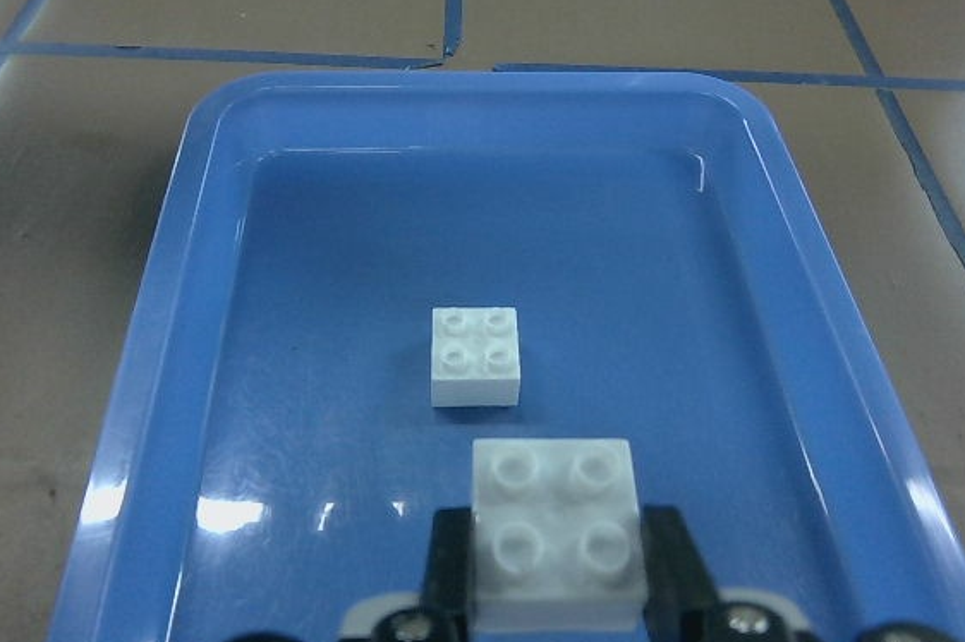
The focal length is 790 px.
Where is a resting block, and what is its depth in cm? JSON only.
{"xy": [476, 354], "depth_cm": 28.7}
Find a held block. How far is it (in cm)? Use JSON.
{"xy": [557, 538], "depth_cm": 14.9}
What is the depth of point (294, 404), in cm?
29.3
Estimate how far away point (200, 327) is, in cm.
30.6
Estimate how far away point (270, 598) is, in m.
0.248
